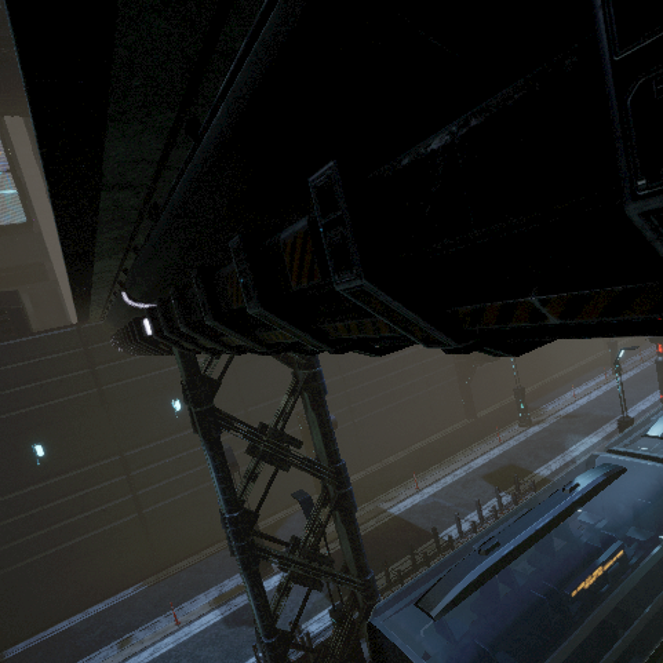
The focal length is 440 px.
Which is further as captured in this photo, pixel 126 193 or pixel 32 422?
pixel 32 422

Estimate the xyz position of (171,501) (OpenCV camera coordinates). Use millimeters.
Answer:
(-7543, 8101, 20946)

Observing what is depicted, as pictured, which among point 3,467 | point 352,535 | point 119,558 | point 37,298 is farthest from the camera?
point 37,298

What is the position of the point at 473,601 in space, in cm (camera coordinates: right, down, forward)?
(308, 584, 914)

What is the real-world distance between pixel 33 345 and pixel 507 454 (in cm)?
2322

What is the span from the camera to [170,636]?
1601 centimetres

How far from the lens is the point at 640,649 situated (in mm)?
8531

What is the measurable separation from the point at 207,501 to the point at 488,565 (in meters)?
17.2

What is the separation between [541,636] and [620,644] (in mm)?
2042

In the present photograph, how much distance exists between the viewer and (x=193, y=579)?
19.3 metres

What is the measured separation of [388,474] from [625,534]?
15.0 metres

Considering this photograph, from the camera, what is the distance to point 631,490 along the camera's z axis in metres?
11.0

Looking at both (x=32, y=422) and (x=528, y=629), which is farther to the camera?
(x=32, y=422)

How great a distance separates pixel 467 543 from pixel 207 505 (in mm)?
12815

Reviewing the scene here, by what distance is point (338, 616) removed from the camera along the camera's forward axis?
11204 millimetres

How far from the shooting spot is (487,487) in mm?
20504

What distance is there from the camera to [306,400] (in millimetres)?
10742

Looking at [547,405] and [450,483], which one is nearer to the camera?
[450,483]

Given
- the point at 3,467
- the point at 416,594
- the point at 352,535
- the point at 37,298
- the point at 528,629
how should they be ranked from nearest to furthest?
the point at 528,629
the point at 352,535
the point at 416,594
the point at 3,467
the point at 37,298

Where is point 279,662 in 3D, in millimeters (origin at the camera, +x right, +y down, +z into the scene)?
(-1128, 7258, 9398)

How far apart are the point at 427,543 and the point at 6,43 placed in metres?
27.0

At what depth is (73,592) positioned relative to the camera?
751 inches

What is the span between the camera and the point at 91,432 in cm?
1977
